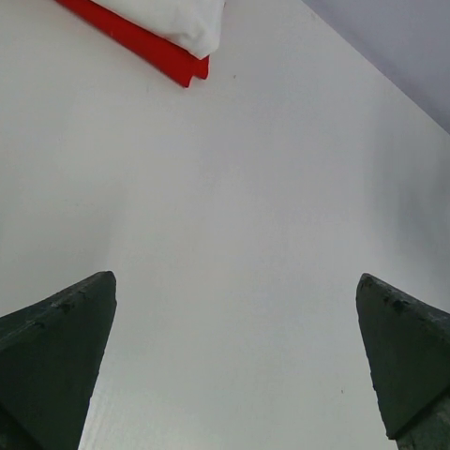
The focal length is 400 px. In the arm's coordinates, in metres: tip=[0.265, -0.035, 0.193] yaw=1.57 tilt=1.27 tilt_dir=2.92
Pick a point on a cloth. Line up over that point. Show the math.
Cloth: pixel (185, 21)
Going straight down, the gripper lands at: (91, 322)
Error right in the image ≈ 0.036 m
Error up in the image ≈ 0.258 m
Image right, in the arm's axes = (cos(yaw), sin(yaw)) = (cos(1.57), sin(1.57)) = (0.001, 1.000)
Image up, in the arm's axes = (-sin(yaw), cos(yaw)) = (-1.000, 0.001)
Move = error right × image right + error up × image up = 0.036 × (0.001, 1.000) + 0.258 × (-1.000, 0.001) = (-0.258, 0.036) m
Goal = tip + move = (0.265, -0.035) + (-0.258, 0.036) = (0.007, 0.001) m
Distance to move = √((-0.258)² + 0.036²) = 0.260 m
Lined up to begin with (within 0.02 m)? 0.260 ≥ 0.02, so no
